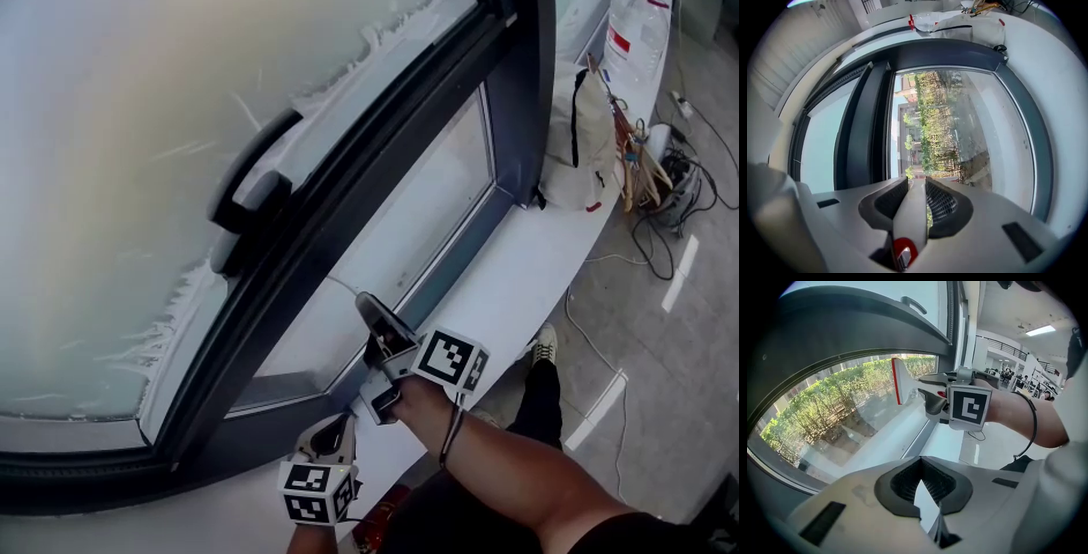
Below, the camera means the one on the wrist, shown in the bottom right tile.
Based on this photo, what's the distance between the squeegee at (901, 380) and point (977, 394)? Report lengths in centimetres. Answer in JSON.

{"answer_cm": 21}

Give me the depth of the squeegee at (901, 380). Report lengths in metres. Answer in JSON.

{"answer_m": 0.23}

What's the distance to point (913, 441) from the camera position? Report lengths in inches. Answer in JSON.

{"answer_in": 24}

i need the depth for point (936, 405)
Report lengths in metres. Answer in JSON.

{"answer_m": 0.17}

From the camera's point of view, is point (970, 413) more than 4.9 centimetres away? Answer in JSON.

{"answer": true}

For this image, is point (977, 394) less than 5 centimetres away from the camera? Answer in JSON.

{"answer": false}

